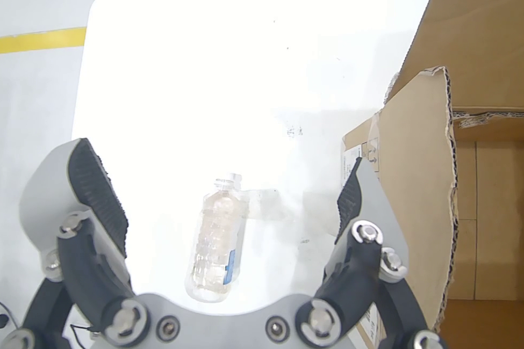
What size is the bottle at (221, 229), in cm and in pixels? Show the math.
Real span ≈ 21.0 cm
Opposite edges: (205, 302), (234, 173)
Span in pixels = √((234 − 205)² + (302 − 173)²) = 132 px
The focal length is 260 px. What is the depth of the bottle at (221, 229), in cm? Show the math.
Distance from the camera = focal length × real span ÷ span in pixels = 260 × 21.0 ÷ 132 = 41.4 cm
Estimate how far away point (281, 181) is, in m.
0.40
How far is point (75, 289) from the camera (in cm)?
6.9
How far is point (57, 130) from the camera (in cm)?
120.6
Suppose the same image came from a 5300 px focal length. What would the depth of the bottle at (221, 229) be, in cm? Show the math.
Distance from the camera = focal length × real span ÷ span in pixels = 5300 × 21.0 ÷ 132 = 843.2 cm
